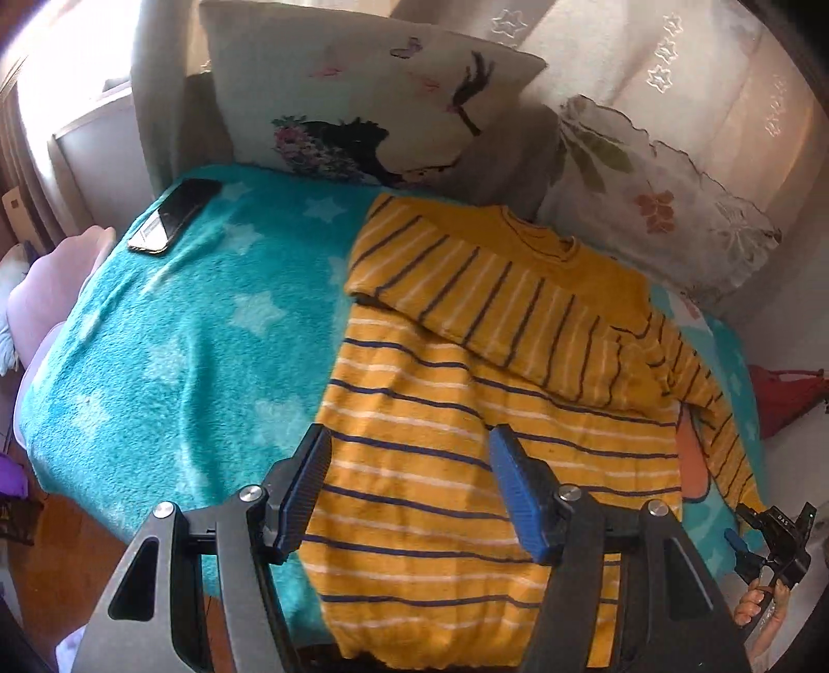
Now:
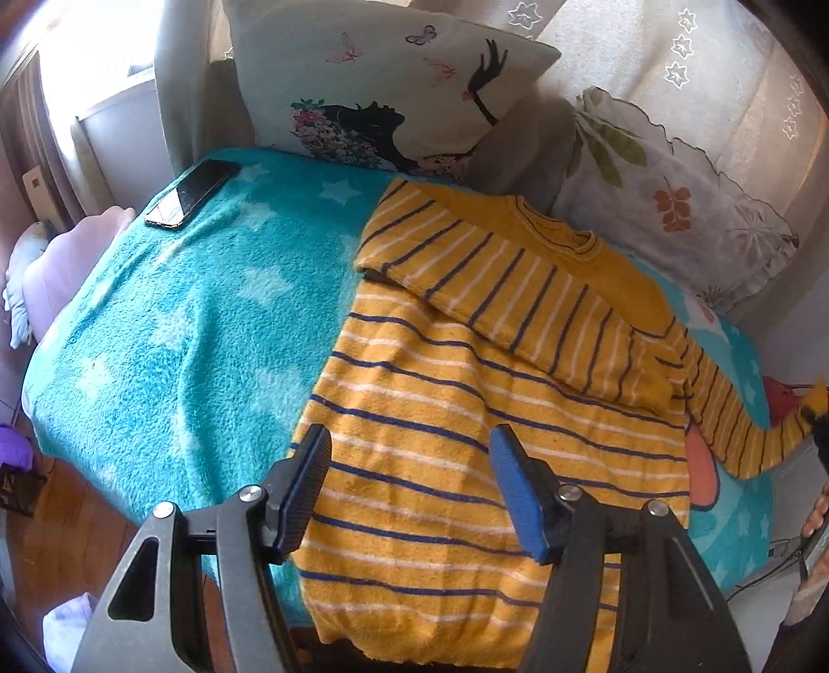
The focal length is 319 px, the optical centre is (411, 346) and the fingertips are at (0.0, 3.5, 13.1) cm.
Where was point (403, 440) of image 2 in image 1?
[407, 464]
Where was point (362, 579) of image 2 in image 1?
[380, 596]
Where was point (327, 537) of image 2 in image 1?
[344, 561]
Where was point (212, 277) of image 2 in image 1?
[202, 305]
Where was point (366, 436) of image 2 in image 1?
[371, 462]
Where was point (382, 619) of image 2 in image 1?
[402, 632]
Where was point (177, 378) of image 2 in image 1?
[177, 413]
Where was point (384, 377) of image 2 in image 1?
[385, 404]
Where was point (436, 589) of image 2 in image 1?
[450, 599]
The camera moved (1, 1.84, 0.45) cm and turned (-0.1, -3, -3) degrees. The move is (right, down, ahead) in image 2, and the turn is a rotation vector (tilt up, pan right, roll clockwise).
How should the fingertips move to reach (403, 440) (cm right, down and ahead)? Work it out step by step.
Same point in image 1: (407, 464)
Lens distortion: too large to triangulate
Estimated depth ~ 20.5 cm
Right of the camera ~ -0.5 cm
Down from the camera ~ 6.3 cm
From the fingertips = (right, down, depth) - fingertips = (-0.5, 6.3, 20.5) - (0.0, 3.5, 13.1) = (-0.5, 2.8, 7.4) cm
Between the fingers? no
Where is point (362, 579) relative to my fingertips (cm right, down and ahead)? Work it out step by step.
Same point in image 1: (380, 596)
Lens distortion: significant, but it mostly cancels in the depth
Without the rotation = (380, 596) rotated by (0.1, 3, 3) degrees = (384, 592)
Parallax in x = 384 - 362 = 22 px
Pixels from centre = 384 - 411 = -27 px
Depth = (focal length * move right - pixels from centre * move ahead) / parallax = (319 * 1 - (-27) * 0.45) / 22 = (319 - (-12.15)) / 22 = 331.15 / 22 = 15.1 cm
Right of the camera ~ -2.9 cm
Down from the camera ~ 13.9 cm
From the fingertips = (right, down, depth) - fingertips = (-2.9, 13.9, 15.1) - (0.0, 3.5, 13.1) = (-2.9, 10.4, 2.0) cm
Between the fingers? no
